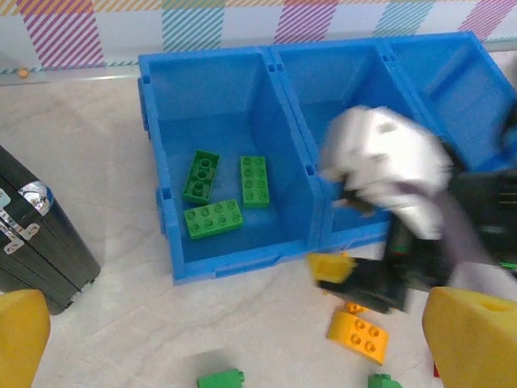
Closer to the jaws, the black case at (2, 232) or is it the blue tray at (268, 101)?

black case

By how much, and which way, is the green lego at (219, 218) off to the side of the gripper? (in centimeters)

1.4 left

Euclidean distance, fingertips → the yellow lego at (350, 331)? (in centimeters)

35.4

